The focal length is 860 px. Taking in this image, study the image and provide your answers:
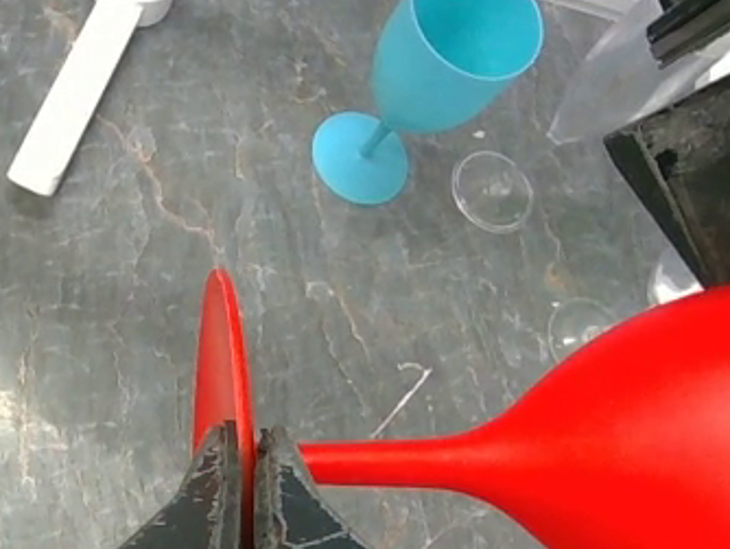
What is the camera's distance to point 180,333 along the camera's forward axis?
0.532m

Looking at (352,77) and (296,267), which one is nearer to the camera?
(296,267)

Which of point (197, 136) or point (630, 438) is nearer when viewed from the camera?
point (630, 438)

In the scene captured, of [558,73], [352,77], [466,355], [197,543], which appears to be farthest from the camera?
[558,73]

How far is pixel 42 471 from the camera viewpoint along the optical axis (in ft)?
1.532

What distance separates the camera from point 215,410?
154 millimetres

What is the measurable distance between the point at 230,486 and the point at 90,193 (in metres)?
0.469

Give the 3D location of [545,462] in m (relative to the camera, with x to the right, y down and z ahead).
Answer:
(0.034, 0.036, 0.164)

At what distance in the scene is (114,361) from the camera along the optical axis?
1.667 feet

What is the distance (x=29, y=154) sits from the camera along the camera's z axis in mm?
507

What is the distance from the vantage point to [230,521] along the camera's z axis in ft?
0.319

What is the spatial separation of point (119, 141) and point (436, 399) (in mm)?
275

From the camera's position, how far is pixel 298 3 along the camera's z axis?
0.665m

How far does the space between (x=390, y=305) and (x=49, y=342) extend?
23.2cm

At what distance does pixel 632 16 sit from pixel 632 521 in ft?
1.346

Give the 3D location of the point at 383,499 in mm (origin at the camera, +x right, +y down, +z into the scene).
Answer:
(12, 145, 545)

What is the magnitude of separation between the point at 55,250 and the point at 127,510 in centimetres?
16.8

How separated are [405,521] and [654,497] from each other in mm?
406

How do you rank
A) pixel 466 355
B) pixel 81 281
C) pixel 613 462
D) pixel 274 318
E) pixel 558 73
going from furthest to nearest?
1. pixel 558 73
2. pixel 466 355
3. pixel 274 318
4. pixel 81 281
5. pixel 613 462

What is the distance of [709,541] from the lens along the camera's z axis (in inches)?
6.14

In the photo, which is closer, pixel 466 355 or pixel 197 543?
pixel 197 543

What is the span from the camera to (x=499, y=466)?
16.6 cm

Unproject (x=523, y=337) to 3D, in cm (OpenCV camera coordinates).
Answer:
(11.3, 4.7, 63.4)
